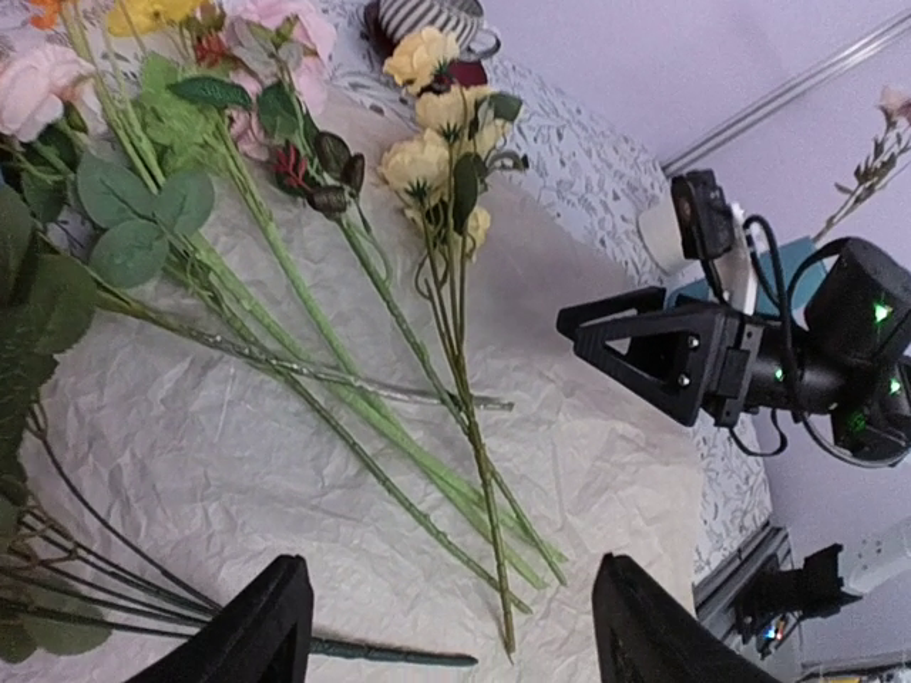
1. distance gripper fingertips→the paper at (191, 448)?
16.7 cm
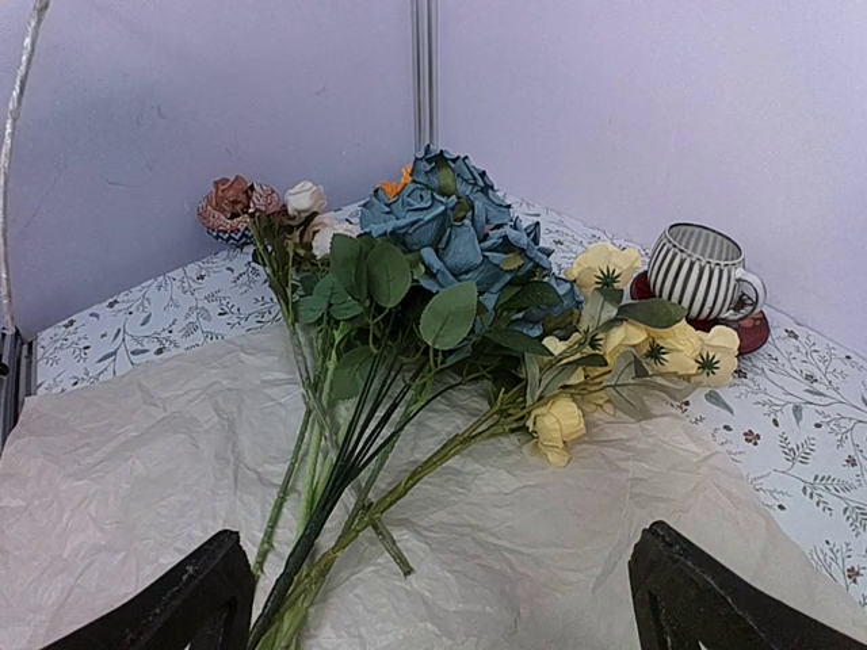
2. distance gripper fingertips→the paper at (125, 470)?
30.3 cm
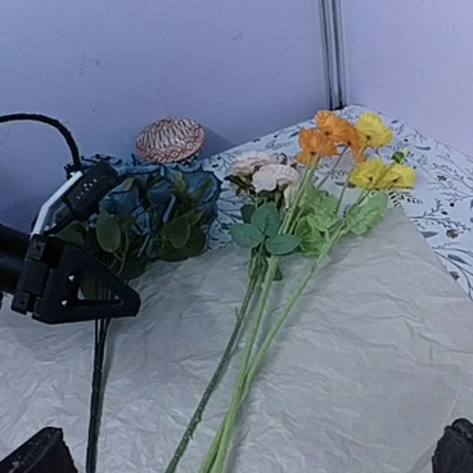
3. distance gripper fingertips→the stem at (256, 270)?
39.2 cm
